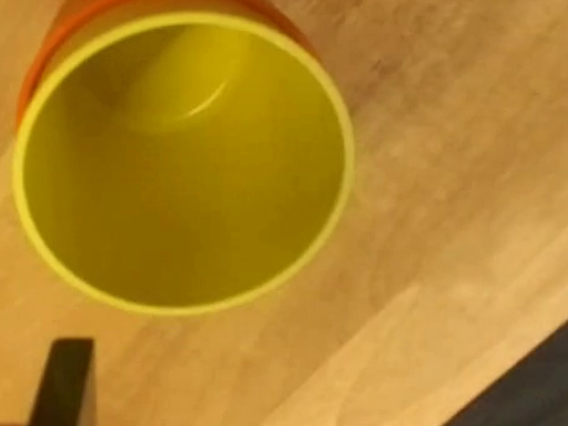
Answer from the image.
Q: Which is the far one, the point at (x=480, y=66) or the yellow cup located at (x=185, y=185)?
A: the point at (x=480, y=66)
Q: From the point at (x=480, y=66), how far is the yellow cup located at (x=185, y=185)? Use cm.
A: 11.9 cm
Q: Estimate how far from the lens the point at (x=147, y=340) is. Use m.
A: 0.362 m
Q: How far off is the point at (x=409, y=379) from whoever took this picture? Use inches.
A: 15.6 in
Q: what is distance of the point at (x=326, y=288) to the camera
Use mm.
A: 363 mm
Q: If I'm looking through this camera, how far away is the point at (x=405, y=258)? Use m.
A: 0.361 m
